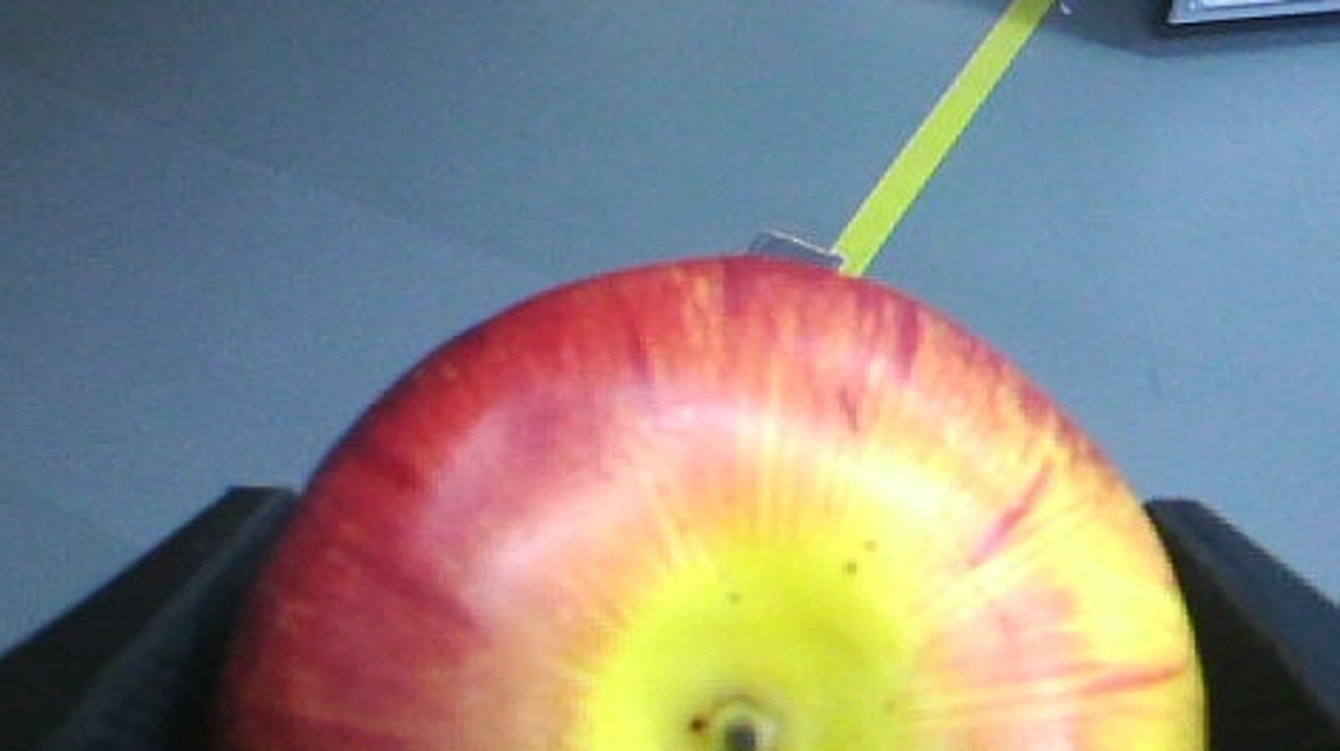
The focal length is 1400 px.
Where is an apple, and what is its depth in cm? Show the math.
Position in the image: (709, 630)
Endpoints: (243, 614), (1184, 614)
Size in pixels = 1184 − 243 = 941 px
Physical size ≈ 6.7 cm
Distance from the camera = focal length × physical size / size in pixels = 1400 × 6.7 / 941 = 10.0 cm
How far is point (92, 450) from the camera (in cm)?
158.8
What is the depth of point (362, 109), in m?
2.02
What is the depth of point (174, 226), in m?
1.86
